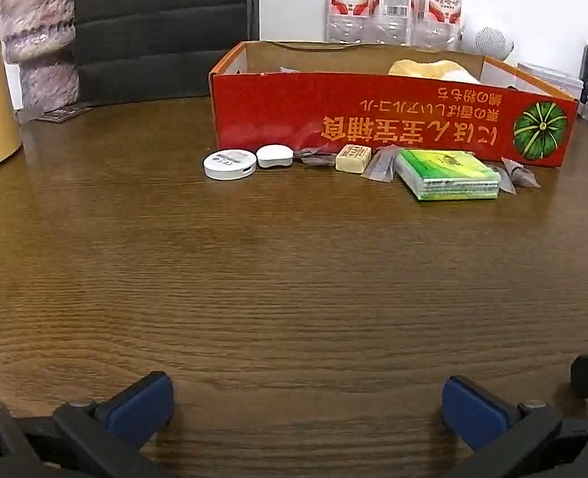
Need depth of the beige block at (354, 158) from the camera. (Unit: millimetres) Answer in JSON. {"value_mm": 317}
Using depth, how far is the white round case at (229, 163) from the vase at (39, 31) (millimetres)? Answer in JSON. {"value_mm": 447}
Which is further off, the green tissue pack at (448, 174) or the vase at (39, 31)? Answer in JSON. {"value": "vase"}
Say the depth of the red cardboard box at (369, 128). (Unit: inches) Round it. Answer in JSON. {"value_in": 13}
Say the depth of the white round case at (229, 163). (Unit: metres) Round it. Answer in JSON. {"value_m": 0.32}
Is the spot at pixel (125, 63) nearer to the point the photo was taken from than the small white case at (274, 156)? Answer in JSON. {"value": false}
